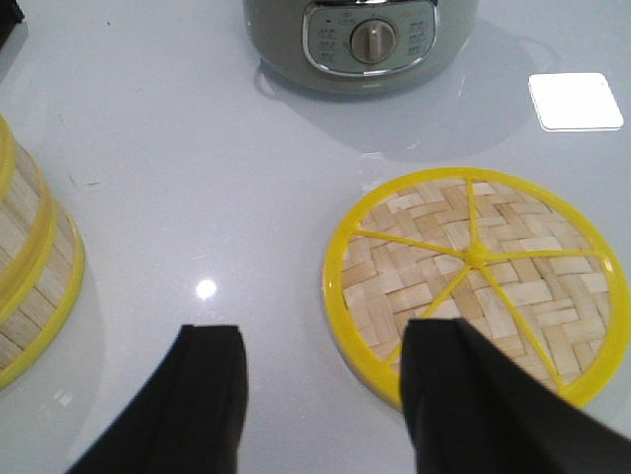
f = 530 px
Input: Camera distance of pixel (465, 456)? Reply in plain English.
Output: The camera is 7.8 centimetres from pixel (465, 456).
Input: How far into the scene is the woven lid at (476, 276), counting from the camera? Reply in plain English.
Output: Looks like 38.1 centimetres.
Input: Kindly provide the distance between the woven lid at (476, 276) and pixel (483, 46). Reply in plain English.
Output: It's about 32.8 centimetres.
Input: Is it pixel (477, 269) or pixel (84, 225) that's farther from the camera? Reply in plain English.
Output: Pixel (84, 225) lies farther out.
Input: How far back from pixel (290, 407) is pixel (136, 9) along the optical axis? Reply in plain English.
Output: Roughly 28.9 centimetres farther from the camera.
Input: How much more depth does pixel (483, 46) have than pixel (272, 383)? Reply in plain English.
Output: 20.7 centimetres behind.
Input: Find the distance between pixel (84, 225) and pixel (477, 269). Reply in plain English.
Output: Just about 33.3 centimetres.
